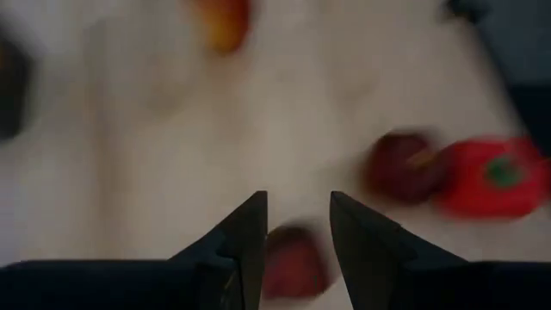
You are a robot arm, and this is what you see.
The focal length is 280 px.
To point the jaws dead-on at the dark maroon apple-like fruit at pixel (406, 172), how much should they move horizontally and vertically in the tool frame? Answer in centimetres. right by 8.6 and down by 2.6
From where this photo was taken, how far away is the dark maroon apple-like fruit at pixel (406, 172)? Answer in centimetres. 20.8
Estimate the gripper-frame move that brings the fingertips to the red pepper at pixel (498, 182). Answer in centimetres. right by 16.6, down by 3.8 and forward by 10.5
